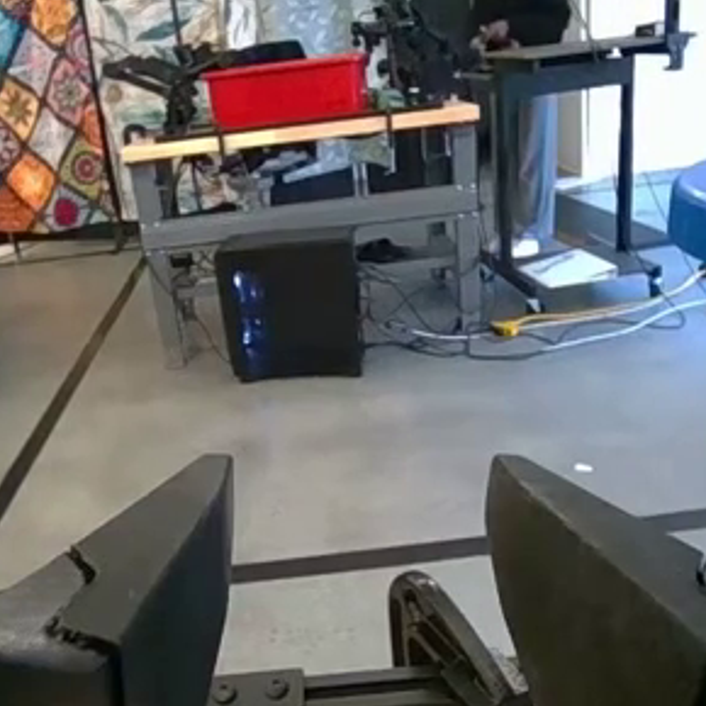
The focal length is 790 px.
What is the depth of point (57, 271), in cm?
456.9
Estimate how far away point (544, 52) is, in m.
2.858
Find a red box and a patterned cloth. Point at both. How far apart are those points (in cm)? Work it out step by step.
Red box: at (310, 91), depth ~ 265.9 cm
Patterned cloth: at (1, 23), depth ~ 461.4 cm
Gap in the image plane ~ 207.7 cm
Depth gap = 461.4 - 265.9 = 195.5 cm
Distance = sqrt(gap in the image plane**2 + depth gap**2) = sqrt(207.7**2 + 195.5**2) = 285.2 cm
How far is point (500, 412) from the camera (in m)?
2.367
